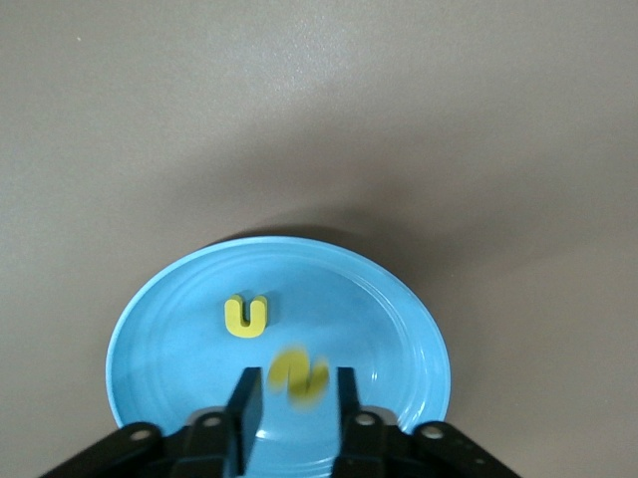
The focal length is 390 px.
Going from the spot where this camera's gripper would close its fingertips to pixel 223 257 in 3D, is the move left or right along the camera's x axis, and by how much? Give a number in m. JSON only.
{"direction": "left", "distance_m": 0.043}

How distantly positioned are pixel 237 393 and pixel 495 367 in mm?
186

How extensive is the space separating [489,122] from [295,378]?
16.4cm

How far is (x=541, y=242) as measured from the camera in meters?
0.224

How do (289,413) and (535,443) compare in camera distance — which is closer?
(289,413)

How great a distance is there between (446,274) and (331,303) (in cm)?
7.0

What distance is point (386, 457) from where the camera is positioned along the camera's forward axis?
0.339 feet

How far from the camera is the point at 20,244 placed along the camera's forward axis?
21.9cm

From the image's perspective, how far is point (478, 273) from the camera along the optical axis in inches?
9.06

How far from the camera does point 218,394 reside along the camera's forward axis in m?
0.247

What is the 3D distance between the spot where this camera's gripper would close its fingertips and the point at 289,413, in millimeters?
102

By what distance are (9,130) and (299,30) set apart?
15.9cm

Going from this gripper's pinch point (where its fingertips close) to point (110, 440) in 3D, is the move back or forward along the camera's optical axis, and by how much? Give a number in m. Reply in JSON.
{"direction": "back", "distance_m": 0.058}

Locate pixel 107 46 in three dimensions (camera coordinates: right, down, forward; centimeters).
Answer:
(-10.5, -9.7, 18.8)

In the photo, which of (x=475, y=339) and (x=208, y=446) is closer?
(x=208, y=446)

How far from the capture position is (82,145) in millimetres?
203

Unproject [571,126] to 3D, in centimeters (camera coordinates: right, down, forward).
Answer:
(13.3, -6.2, 20.4)

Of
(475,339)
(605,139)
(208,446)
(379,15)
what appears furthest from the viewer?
(475,339)

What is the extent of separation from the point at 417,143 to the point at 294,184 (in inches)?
2.72

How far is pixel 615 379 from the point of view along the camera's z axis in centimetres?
25.7

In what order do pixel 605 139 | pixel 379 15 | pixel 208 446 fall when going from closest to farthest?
pixel 208 446
pixel 379 15
pixel 605 139

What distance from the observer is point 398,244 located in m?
0.223

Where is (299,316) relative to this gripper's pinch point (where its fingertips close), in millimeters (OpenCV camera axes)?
(-3, -19, 66)

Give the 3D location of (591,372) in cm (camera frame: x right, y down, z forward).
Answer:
(17.9, 8.6, 25.5)

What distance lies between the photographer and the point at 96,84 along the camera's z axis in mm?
193

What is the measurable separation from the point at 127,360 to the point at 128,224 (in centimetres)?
7.9

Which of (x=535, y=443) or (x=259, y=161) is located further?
(x=535, y=443)
